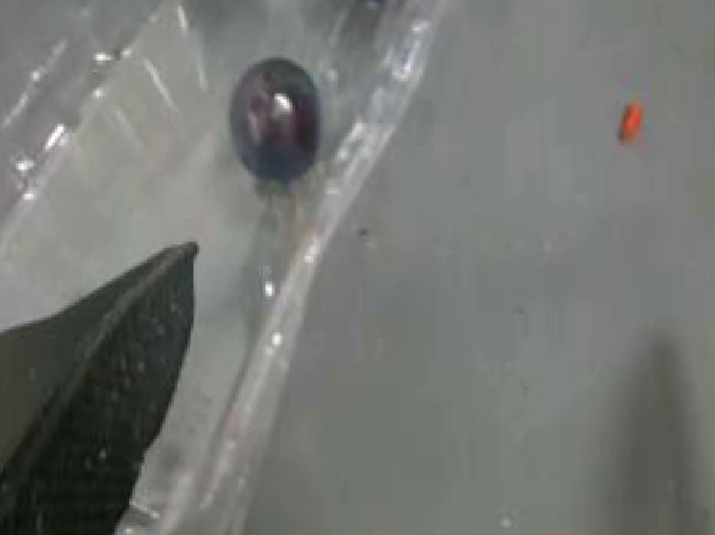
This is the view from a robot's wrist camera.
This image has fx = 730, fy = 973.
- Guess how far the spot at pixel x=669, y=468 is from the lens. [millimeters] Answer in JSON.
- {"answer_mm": 135}
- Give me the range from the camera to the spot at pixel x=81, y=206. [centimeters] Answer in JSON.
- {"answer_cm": 16.7}
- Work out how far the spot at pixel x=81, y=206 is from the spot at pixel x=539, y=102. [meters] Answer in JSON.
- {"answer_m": 0.106}
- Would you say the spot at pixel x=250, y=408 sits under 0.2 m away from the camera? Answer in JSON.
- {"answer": true}
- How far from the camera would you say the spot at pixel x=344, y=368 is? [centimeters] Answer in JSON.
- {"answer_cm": 14.8}
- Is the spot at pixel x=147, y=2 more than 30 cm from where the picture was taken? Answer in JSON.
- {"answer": false}
